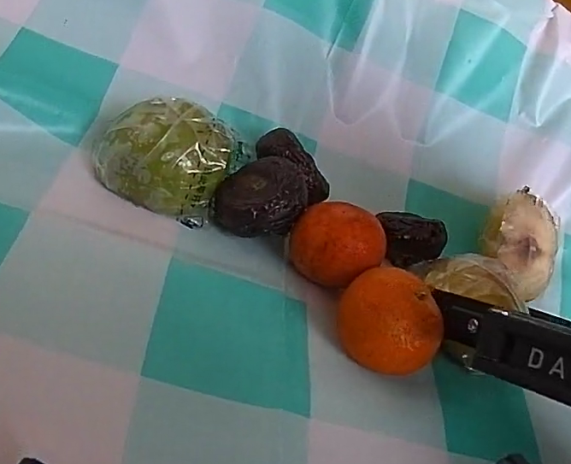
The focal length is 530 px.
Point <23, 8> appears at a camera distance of 23.4 cm.
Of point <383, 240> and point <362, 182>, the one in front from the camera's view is point <383, 240>.
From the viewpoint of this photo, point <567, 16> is 30.0 cm away.
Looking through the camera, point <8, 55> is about 21.8 cm away.
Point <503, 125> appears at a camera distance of 30.8 cm.
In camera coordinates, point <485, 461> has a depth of 18.2 cm.
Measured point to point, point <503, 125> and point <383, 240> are 15.5 cm apart.
